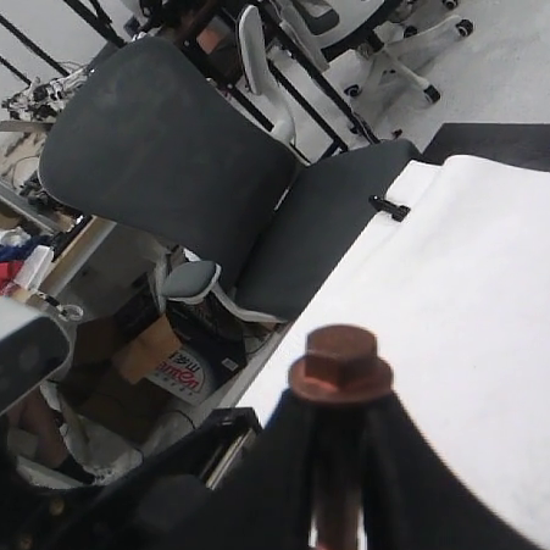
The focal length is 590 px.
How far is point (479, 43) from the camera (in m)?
2.36
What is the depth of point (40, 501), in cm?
17.2
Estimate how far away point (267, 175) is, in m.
1.62
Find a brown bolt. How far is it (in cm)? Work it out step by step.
Location: (339, 371)
Edges: (294, 364), (387, 364)
Size in the image = 387 - 294 = 93 px
Physical size ~ 1.8 cm
Depth = focal length * physical size / size in the image = 590 * 1.8 / 93 = 11.4 cm
